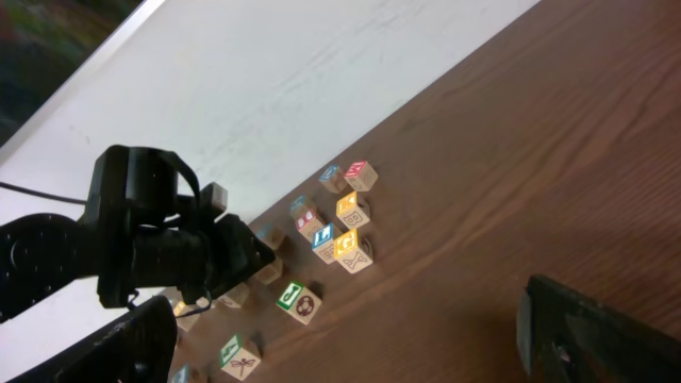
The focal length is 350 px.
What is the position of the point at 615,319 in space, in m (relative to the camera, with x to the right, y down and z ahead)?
(0.054, 0.025, 0.067)

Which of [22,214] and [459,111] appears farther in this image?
[22,214]

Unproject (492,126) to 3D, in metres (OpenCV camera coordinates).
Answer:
(0.178, -0.074, 0.396)

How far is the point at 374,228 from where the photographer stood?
403mm

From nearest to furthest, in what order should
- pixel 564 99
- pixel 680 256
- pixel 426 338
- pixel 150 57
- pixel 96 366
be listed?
pixel 96 366 < pixel 680 256 < pixel 426 338 < pixel 564 99 < pixel 150 57

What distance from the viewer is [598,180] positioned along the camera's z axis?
0.862ft

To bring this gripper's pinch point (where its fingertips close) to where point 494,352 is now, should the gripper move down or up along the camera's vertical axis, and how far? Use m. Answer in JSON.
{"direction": "down", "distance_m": 0.072}

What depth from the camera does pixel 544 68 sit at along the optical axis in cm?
41.0

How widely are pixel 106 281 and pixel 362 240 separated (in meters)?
0.236

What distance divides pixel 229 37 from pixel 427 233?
406 mm

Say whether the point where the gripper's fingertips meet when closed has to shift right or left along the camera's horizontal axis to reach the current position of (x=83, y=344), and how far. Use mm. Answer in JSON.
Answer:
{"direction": "left", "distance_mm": 51}

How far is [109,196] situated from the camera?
289 mm

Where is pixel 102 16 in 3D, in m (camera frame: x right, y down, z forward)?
(-0.400, -0.296, 0.582)

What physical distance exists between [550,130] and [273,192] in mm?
454

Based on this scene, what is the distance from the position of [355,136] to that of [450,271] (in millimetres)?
361

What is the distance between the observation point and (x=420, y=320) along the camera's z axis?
0.907ft

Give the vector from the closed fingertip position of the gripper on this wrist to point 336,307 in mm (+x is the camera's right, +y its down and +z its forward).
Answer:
(0, 84, 253)

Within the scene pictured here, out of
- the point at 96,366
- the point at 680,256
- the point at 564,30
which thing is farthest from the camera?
the point at 564,30

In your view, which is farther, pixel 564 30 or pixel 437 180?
pixel 564 30

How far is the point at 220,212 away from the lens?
41.2 centimetres

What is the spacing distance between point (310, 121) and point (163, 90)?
0.236 metres

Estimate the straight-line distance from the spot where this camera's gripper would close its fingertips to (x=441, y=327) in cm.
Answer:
19.7

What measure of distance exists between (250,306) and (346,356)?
19.5 cm

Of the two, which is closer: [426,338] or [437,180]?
[426,338]

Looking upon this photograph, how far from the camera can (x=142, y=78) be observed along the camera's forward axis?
0.528 metres

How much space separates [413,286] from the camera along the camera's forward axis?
12.03 inches

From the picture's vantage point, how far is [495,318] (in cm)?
24.0
